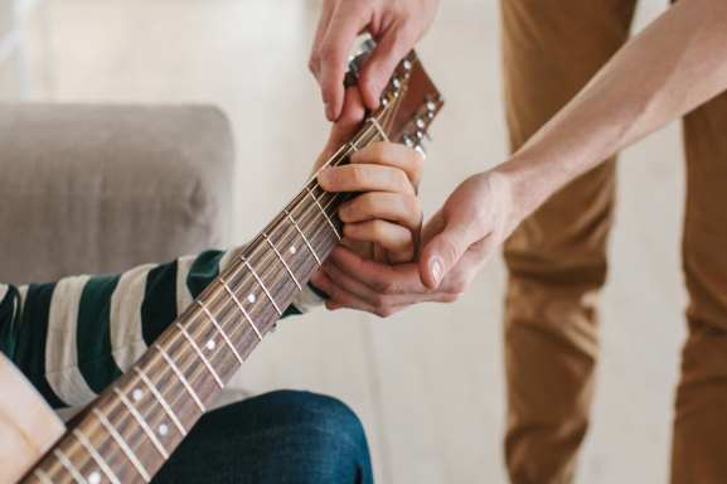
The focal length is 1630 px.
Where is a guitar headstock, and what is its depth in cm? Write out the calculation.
Pixel: (403, 100)
Edge pixels: (369, 39), (422, 151)
Size in pixels = √((422 − 369)² + (151 − 39)²) = 124 px
True size ≈ 10.2 cm
Distance from the camera = focal length × true size ÷ size in pixels = 1630 × 10.2 ÷ 124 = 134.1 cm
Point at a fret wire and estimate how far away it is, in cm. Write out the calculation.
Pixel: (122, 444)
Edge pixels: (95, 407), (149, 482)
Size in pixels = √((149 − 95)² + (482 − 407)²) = 92 px
True size ≈ 5.3 cm
Distance from the camera = focal length × true size ÷ size in pixels = 1630 × 5.3 ÷ 92 = 93.9 cm
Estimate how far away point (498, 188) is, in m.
1.286
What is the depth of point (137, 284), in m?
1.241
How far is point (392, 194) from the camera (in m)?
1.204
